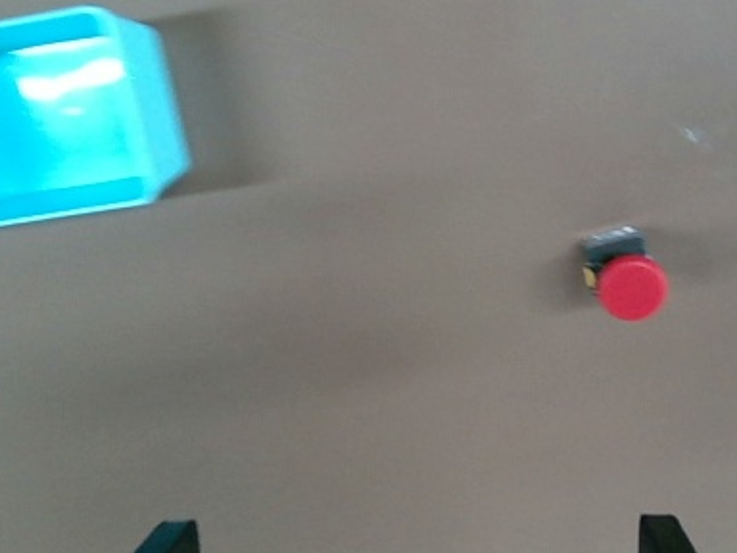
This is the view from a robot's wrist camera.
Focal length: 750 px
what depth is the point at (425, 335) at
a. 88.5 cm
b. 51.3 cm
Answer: b. 51.3 cm
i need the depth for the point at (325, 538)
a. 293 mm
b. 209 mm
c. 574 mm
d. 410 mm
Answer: c. 574 mm
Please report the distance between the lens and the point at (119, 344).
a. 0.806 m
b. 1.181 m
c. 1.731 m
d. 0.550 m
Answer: d. 0.550 m
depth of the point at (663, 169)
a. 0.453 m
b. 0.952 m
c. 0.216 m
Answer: a. 0.453 m
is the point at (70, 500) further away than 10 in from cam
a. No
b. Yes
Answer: b. Yes
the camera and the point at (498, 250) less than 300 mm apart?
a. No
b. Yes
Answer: a. No
